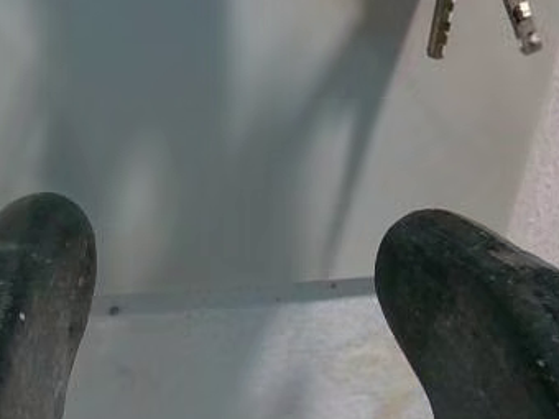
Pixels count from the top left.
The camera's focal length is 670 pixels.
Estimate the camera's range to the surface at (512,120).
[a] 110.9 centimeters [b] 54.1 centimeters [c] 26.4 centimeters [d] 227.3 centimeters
c
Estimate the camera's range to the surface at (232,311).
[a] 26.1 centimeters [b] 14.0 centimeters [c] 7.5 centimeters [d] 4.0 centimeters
a
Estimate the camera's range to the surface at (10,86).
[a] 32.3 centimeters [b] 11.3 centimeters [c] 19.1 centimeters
c
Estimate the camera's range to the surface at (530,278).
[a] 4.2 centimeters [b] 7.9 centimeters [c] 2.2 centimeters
b
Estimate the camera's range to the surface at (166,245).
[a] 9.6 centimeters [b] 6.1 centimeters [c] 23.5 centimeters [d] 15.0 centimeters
c
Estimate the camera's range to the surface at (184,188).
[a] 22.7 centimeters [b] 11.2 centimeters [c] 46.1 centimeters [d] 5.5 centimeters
a
